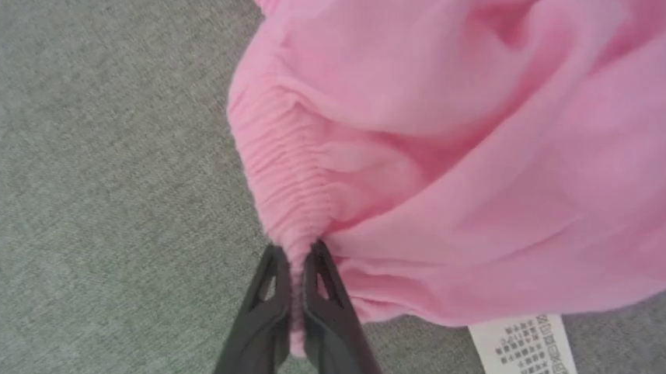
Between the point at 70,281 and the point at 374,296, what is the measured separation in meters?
0.10

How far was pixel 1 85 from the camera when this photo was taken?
139 millimetres

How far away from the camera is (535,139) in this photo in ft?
0.38

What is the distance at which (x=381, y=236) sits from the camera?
0.11m

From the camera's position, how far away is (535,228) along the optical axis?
0.376 ft

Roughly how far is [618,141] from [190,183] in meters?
0.14

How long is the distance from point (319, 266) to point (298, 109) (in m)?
0.05

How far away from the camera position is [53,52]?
141 millimetres

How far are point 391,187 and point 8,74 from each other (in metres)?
0.15

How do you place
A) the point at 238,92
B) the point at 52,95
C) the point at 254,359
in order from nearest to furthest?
the point at 254,359 → the point at 238,92 → the point at 52,95

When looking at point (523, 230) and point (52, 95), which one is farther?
point (52, 95)

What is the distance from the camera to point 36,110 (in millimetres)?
136

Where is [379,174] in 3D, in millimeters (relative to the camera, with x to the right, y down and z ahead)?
(14, -4, 116)

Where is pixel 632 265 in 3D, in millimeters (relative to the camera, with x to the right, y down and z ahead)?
(91, 24, 117)

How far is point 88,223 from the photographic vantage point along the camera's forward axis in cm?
12.6

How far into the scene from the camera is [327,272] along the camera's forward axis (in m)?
0.09

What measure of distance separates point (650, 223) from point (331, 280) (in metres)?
0.10

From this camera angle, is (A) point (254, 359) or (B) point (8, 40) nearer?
(A) point (254, 359)

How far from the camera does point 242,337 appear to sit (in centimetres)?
6.7

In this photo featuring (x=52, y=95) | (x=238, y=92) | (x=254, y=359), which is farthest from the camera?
(x=52, y=95)

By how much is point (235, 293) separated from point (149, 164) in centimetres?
5.5

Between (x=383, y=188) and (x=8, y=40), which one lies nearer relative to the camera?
(x=383, y=188)

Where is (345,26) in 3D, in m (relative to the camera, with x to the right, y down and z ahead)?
(0.004, -0.048, 0.115)
